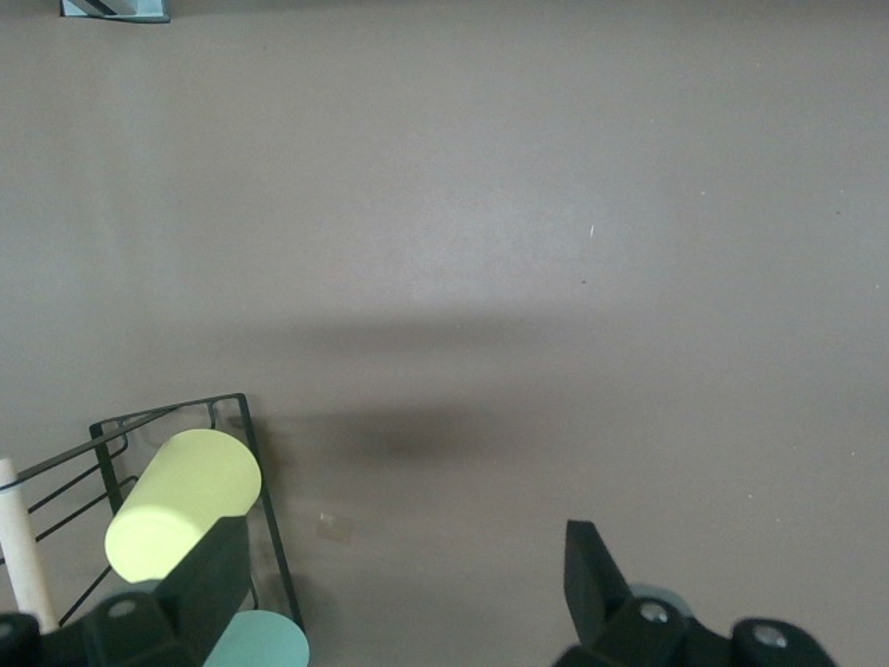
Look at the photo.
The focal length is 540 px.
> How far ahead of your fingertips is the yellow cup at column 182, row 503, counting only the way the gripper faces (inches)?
Approx. 5.7 inches.
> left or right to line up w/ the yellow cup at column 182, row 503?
Left.
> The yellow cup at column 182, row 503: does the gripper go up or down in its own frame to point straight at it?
Down.
